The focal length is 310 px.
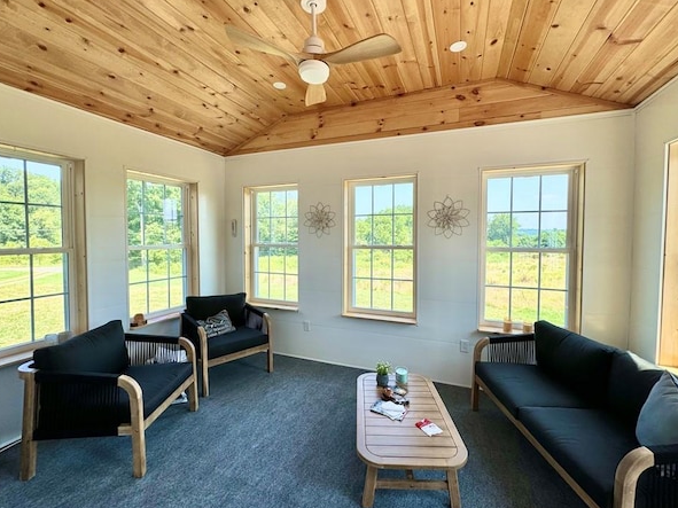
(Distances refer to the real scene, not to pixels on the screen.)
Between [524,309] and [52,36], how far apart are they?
4.19m

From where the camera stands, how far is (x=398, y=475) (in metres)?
1.94

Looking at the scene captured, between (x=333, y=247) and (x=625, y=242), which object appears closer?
(x=625, y=242)

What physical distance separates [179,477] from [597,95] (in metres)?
4.17

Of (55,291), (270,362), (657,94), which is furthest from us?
(270,362)

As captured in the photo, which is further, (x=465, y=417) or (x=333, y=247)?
(x=333, y=247)

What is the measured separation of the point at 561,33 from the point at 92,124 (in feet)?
12.2

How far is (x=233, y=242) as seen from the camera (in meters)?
4.19

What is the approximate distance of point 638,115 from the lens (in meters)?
2.41

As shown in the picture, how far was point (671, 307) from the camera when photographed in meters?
2.18

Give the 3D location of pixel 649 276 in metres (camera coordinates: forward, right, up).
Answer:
(2.31, 2.40, -0.17)

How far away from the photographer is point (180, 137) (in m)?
3.51

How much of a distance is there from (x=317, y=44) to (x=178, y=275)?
315 cm

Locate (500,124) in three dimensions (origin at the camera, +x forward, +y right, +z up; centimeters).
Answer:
(283, 152, 122)

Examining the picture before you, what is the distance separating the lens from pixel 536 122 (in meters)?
2.71

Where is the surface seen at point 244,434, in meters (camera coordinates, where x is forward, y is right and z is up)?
(2.38, -0.70, -1.34)

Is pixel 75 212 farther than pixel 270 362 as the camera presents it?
No

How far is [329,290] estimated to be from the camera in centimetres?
363

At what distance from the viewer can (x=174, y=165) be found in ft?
11.7

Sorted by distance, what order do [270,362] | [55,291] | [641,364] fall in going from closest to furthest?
[641,364] < [55,291] < [270,362]

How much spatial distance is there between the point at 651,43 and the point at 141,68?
137 inches

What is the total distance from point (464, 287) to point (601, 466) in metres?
1.75

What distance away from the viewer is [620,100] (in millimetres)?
2446
